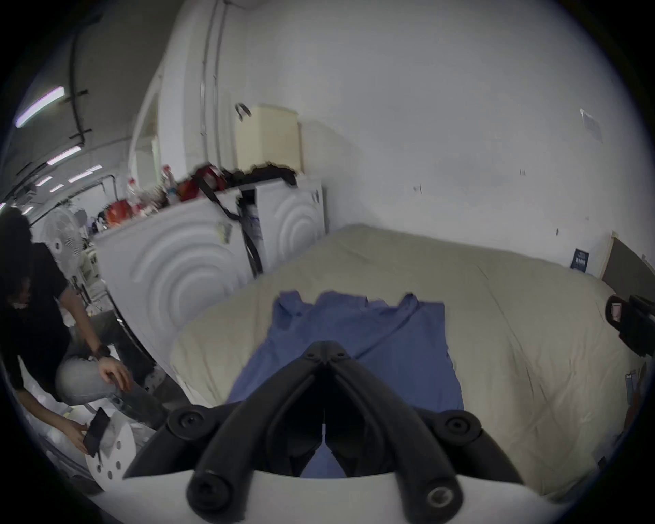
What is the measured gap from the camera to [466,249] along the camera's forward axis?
825mm

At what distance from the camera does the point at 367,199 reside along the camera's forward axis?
3.941 feet

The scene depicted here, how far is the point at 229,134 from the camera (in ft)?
4.197

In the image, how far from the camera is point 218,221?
0.617m

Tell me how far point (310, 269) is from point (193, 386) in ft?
1.799

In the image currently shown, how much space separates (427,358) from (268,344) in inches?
14.12

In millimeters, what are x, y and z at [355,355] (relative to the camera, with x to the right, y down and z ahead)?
(58, 195, 376)

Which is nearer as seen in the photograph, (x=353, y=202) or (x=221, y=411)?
(x=221, y=411)

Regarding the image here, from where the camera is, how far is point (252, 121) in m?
0.871

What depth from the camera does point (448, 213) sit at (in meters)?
0.968

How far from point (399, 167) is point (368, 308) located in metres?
0.915

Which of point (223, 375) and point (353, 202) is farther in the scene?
point (353, 202)

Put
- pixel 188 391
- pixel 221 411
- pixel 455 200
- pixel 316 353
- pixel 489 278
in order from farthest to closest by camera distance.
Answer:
1. pixel 455 200
2. pixel 489 278
3. pixel 188 391
4. pixel 316 353
5. pixel 221 411

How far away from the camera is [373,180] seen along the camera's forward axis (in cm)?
113.0

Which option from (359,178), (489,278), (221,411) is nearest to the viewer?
(221,411)

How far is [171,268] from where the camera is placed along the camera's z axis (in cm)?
48.9

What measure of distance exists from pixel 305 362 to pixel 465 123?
126.2cm

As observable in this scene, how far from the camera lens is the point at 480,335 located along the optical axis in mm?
367

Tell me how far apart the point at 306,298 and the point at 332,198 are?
0.952m

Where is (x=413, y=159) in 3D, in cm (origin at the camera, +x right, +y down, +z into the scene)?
(49.2, -60.0, 94.7)

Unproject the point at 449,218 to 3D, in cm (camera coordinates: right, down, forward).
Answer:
(71.1, -26.1, 97.6)

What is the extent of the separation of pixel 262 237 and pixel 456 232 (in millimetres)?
1071
